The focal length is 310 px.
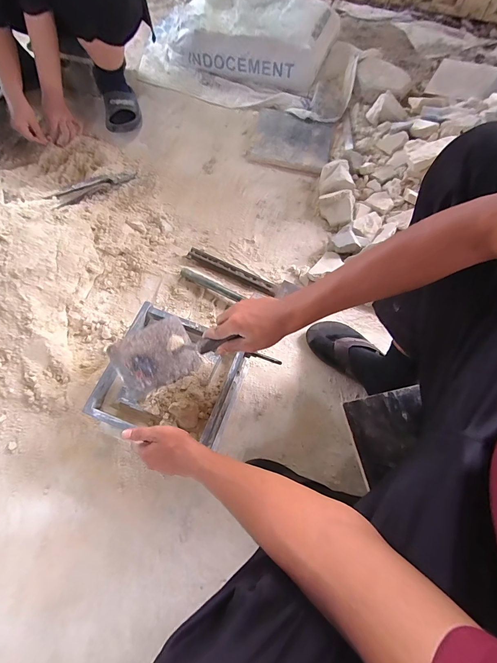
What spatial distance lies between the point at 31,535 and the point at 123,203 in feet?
2.639

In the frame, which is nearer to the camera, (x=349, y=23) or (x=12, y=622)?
(x=12, y=622)

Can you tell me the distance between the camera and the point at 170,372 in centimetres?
55.8

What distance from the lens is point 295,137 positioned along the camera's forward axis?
1.008 m

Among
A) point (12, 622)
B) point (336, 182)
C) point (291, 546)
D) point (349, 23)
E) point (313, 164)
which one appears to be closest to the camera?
point (291, 546)

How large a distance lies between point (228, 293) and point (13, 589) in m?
0.704

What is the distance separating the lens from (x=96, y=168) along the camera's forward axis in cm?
88.7

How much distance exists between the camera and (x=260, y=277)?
2.594 feet

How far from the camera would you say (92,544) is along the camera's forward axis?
0.572 meters

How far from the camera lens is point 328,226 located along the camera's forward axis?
87.9cm

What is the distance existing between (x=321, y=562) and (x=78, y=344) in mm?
682

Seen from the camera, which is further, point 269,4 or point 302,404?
point 269,4

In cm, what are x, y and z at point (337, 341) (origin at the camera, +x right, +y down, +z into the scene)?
(19.7, 2.3, 67.6)

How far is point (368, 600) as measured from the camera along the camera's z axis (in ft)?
0.688

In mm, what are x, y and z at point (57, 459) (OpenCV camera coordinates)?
(-395, 265, 628)

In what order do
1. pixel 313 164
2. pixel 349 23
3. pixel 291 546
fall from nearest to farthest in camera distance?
1. pixel 291 546
2. pixel 313 164
3. pixel 349 23

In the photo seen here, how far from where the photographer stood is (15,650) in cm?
52.1

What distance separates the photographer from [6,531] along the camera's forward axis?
1.902 feet

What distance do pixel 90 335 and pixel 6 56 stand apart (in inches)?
31.75

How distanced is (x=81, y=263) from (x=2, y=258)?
145 mm

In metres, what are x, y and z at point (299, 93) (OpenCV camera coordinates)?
(0.179, -0.832, 1.075)

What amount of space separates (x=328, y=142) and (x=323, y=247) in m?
0.409

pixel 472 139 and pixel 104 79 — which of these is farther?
pixel 104 79
